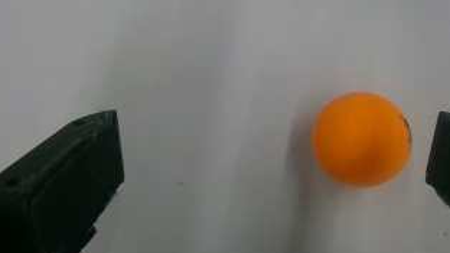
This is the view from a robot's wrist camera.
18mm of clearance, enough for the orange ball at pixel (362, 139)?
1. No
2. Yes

1.

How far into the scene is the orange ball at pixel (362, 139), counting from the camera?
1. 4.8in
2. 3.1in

1.

